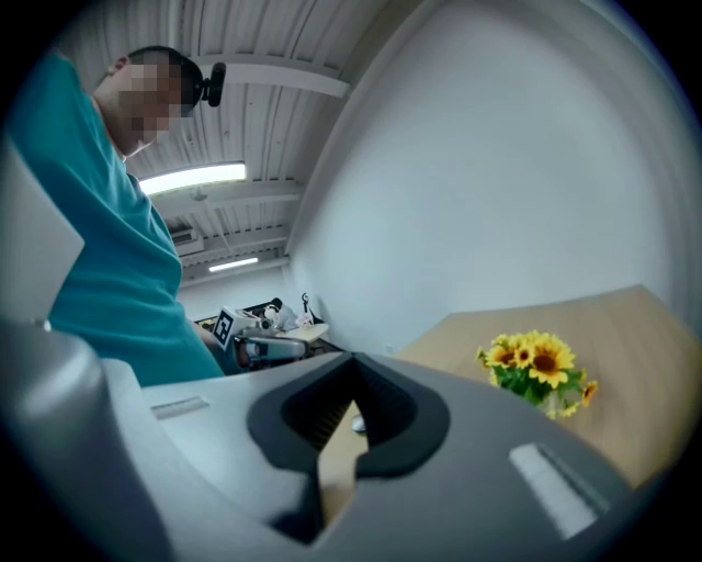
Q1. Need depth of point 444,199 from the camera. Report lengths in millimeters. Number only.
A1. 805

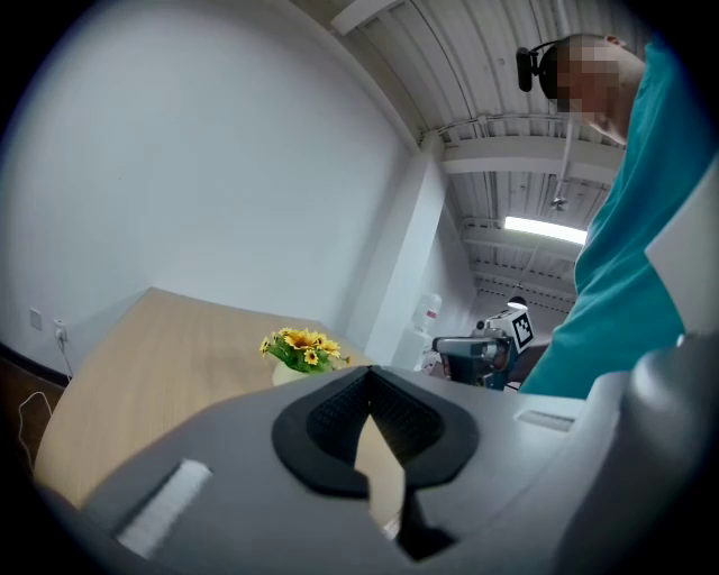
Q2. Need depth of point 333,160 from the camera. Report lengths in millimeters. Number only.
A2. 954

